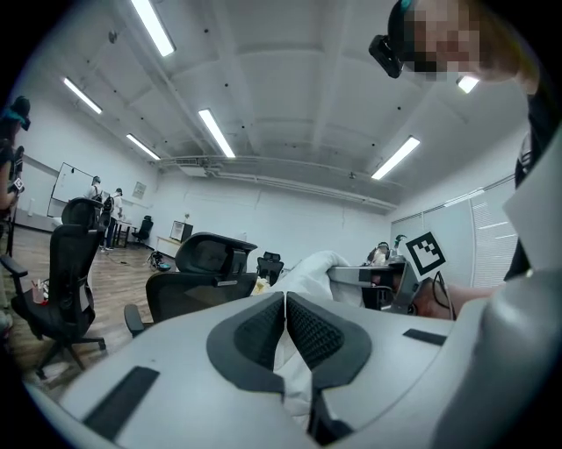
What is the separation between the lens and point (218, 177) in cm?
383.5

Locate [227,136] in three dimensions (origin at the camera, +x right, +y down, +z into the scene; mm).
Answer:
(-1457, -2419, 3045)

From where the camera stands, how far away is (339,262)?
23.4 cm

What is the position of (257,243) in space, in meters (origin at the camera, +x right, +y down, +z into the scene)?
(-0.658, 0.493, 3.569)

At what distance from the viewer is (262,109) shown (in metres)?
2.252

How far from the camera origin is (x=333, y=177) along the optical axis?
11.342ft

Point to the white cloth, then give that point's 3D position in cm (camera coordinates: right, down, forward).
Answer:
[318, 267], at (6.1, 7.2, 21.3)

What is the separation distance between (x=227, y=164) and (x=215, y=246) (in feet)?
13.253

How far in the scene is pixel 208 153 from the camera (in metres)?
3.490

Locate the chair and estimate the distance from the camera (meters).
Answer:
(206, 263), 0.437 meters

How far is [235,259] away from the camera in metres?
0.470

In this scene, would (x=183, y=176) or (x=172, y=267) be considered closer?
(x=172, y=267)

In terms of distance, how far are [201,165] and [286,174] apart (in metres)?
2.578

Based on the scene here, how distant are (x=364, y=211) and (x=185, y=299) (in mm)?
4325

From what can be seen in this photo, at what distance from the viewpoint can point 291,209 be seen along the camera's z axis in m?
3.690

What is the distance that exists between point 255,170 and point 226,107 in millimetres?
1791

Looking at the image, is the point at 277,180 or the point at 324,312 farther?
the point at 277,180

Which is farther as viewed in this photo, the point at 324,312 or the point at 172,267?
the point at 172,267

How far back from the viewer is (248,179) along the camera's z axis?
3450 mm
